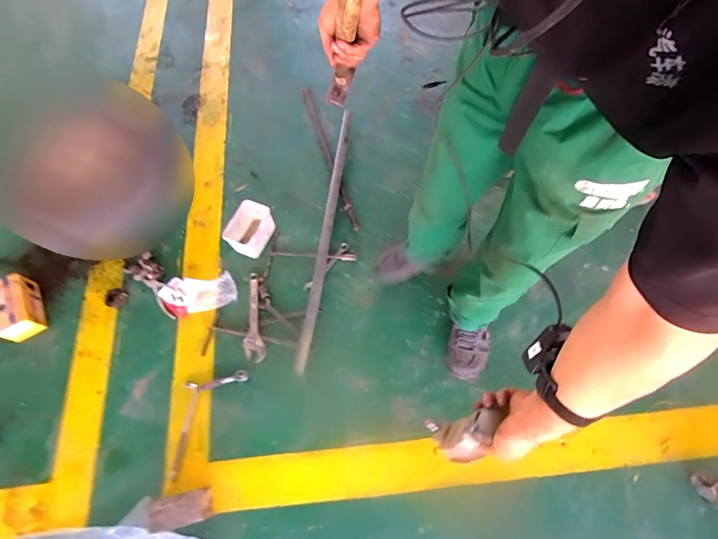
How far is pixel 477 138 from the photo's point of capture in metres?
0.643

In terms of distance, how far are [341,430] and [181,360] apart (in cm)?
50.6

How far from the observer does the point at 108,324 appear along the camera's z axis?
4.012ft

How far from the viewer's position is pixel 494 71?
0.550 metres

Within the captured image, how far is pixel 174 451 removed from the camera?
3.413 ft

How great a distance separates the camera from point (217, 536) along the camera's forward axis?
0.963 m

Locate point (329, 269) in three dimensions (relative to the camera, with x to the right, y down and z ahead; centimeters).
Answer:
(-9.2, 0.1, 123.3)

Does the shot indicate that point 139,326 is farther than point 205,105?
No

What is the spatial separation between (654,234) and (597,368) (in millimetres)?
157

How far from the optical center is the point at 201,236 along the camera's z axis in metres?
1.343

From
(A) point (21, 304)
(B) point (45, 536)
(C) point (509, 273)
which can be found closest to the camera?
(C) point (509, 273)

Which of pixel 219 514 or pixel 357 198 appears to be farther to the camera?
pixel 357 198

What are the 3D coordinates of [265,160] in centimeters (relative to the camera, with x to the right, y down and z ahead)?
(-34.6, -40.6, 145.5)

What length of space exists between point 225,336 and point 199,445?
0.984ft

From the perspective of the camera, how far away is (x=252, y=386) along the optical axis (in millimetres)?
1092

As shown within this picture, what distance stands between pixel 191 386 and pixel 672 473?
1254 mm

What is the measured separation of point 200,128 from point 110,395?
0.998m

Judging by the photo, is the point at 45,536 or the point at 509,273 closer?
the point at 509,273

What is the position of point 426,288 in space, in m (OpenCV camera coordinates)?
(0.203, 0.058, 1.187)

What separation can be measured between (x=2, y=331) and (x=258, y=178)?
2.915 feet

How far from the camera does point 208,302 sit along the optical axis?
119.4 cm

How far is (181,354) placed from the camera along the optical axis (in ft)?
3.776

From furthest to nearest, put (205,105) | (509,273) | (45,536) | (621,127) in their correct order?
1. (205,105)
2. (45,536)
3. (509,273)
4. (621,127)
